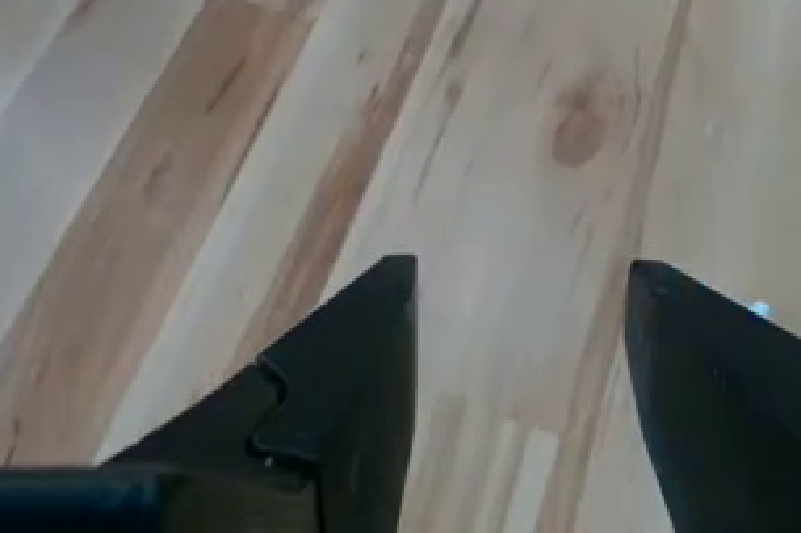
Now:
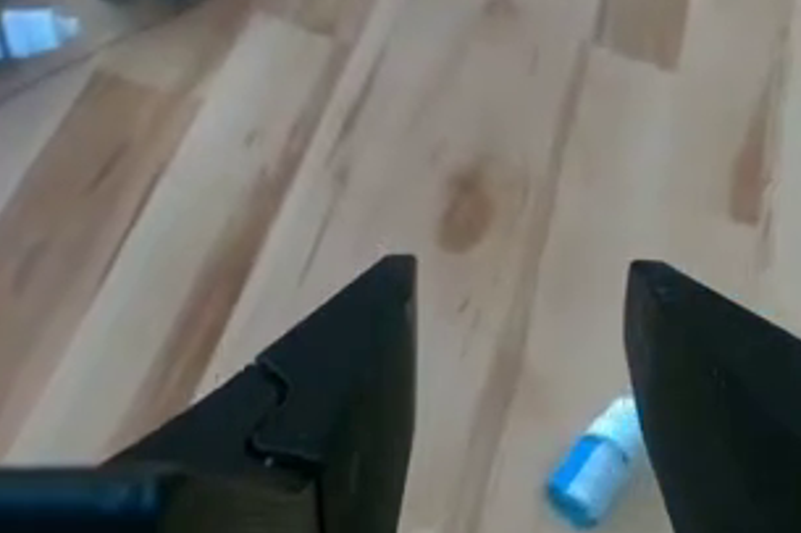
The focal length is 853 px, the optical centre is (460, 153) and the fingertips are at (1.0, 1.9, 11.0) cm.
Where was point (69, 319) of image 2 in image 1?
[197, 228]
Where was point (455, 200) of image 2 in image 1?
[566, 116]
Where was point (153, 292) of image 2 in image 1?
[275, 203]
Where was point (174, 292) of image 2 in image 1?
[295, 203]
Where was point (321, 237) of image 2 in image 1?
[435, 151]
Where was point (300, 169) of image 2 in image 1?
[413, 85]
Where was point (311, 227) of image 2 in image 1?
[424, 141]
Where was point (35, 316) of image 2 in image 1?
[165, 227]
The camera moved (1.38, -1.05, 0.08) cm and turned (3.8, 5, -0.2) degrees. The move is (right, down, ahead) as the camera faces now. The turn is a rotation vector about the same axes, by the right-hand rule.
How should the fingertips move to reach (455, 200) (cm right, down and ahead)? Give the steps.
In image 1: (566, 116)
Lens distortion: small
Without the rotation = (566, 116) rotated by (-3.8, -5, 0.2) degrees = (491, 173)
Parallax in x = 491 - 455 = 36 px
Pixels from centre = 491 - 460 = 31 px
Depth = (focal length × move right - pixels from centre × move ahead) / parallax = (853 × 1.38 - 31 × 0.08) / 36 = (1177.14 - 2.48) / 36 = 1174.66 / 36 = 32.6 cm
Right of the camera = (x - centre x) × depth / focal length = (455 - 460) × 32.6 / 853 = -0.2 cm
Down from the camera = (y - centre y) × depth / focal length = (200 - 153) × 32.6 / 853 = 1.8 cm
From the fingertips = (right, down, depth) - fingertips = (-0.2, 1.8, 32.6) - (1.0, 1.9, 11.0) = (-1.2, -0.1, 21.6) cm
If I closed now, would that point be between the fingertips? no
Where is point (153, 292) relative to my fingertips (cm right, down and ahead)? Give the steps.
In image 1: (275, 203)
Lens distortion: small
Without the rotation = (275, 203) rotated by (-3.8, -5, 0.2) degrees = (194, 261)
Parallax in x = 194 - 153 = 41 px
Pixels from centre = 194 - 460 = -266 px
Depth = (focal length × move right - pixels from centre × move ahead) / parallax = (853 × 1.38 - (-266) × 0.08) / 41 = (1177.14 - (-21.28)) / 41 = 1198.42 / 41 = 29.2 cm
Right of the camera = (x - centre x) × depth / focal length = (153 - 460) × 29.2 / 853 = -10.5 cm
Down from the camera = (y - centre y) × depth / focal length = (292 - 153) × 29.2 / 853 = 4.8 cm
From the fingertips = (right, down, depth) - fingertips = (-10.5, 4.8, 29.2) - (1.0, 1.9, 11.0) = (-11.5, 2.9, 18.2) cm
If I closed now, would that point be between the fingertips? no
